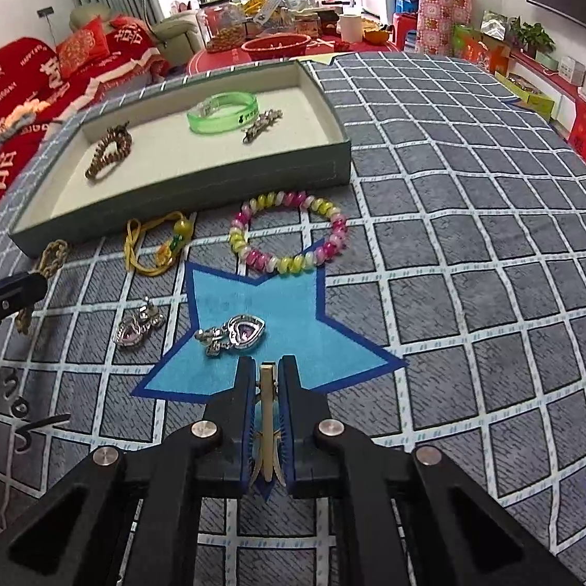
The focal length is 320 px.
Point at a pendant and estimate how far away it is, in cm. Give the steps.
Position in the image: (241, 331)
Opposite edges: (205, 346), (264, 323)
Apparent size = √((264 − 205)² + (346 − 323)²) = 63 px
Real size ≈ 3.3 cm
Depth = focal length × real size ÷ apparent size = 320 × 3.3 ÷ 63 = 16.8 cm
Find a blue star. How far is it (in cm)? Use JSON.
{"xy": [334, 357], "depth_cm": 14.8}
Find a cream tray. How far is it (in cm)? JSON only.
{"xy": [80, 212], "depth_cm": 20.6}
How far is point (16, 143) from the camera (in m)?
0.83
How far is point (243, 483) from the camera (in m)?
0.06
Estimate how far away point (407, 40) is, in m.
1.82
